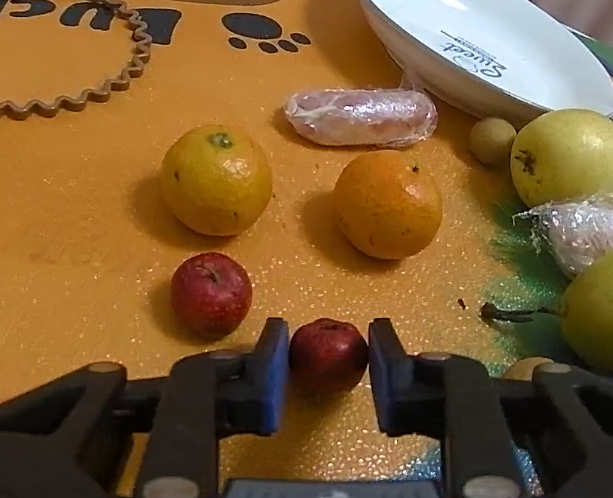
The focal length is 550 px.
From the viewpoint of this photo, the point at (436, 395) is 10.4 centimetres away.
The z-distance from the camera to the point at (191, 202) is 18.0 centimetres.
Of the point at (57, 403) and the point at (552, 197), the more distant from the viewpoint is the point at (552, 197).
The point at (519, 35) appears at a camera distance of 39.2 centimetres.
